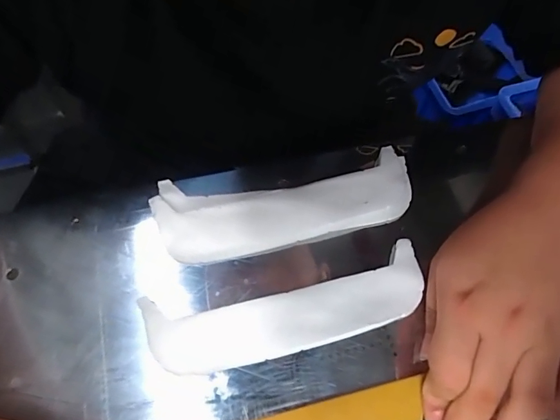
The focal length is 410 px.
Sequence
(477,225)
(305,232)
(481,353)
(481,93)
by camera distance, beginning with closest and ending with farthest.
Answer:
(481,353) < (477,225) < (305,232) < (481,93)

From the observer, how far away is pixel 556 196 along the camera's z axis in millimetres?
267

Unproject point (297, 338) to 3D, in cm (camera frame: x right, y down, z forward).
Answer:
(1.2, 8.7, 28.0)

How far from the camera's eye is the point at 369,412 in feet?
0.860

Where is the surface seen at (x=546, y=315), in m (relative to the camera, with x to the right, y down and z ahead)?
(0.150, 0.060, 0.232)

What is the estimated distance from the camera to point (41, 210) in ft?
1.015

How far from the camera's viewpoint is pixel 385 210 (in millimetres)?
316

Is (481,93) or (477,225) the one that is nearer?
(477,225)

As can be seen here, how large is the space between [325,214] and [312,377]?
0.114 m

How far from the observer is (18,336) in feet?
0.918

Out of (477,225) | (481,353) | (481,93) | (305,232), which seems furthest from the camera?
(481,93)

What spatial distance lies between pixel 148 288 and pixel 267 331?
0.088 metres

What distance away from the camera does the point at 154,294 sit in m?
0.288

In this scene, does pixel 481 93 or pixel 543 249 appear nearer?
pixel 543 249

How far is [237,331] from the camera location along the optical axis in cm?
27.9

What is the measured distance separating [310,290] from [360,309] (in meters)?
0.037

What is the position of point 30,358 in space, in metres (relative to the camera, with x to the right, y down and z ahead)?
(-0.166, 0.099, 0.274)

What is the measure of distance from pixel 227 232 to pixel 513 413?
20.7 cm

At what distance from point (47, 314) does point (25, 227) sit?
0.069 metres

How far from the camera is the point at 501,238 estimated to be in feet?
0.843

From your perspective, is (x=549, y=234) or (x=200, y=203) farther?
(x=200, y=203)

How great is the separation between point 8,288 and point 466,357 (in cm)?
30.6

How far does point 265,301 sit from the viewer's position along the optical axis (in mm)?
287
